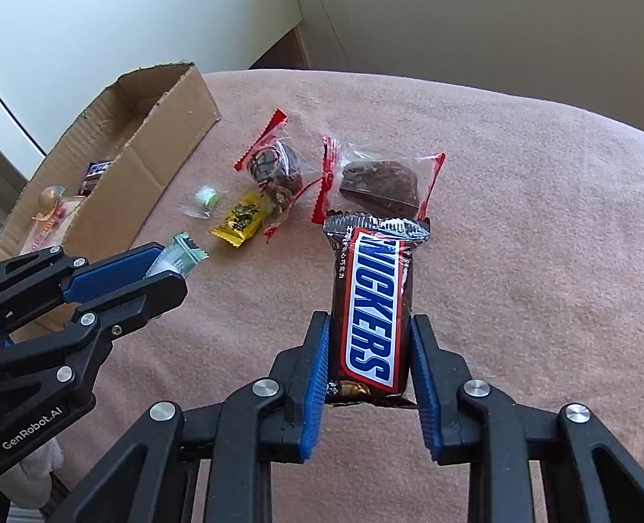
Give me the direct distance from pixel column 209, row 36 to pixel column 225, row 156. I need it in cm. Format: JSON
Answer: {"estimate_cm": 38.9}
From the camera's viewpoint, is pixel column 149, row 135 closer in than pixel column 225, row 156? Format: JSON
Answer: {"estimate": true}
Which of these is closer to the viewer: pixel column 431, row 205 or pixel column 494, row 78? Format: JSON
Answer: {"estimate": "pixel column 431, row 205"}
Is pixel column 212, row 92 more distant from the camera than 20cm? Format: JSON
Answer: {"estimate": true}
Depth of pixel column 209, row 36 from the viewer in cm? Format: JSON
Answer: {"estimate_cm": 48.4}
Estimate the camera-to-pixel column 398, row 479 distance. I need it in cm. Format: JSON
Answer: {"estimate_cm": 13.8}
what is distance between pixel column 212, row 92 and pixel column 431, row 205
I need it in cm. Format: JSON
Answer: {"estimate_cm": 28.0}
